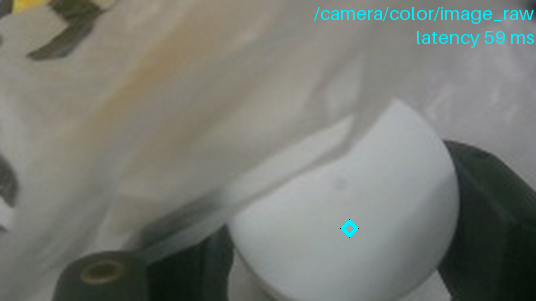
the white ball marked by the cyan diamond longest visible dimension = 32 millimeters
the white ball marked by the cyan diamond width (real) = 21 millimeters
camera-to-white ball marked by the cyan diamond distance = 70 millimeters
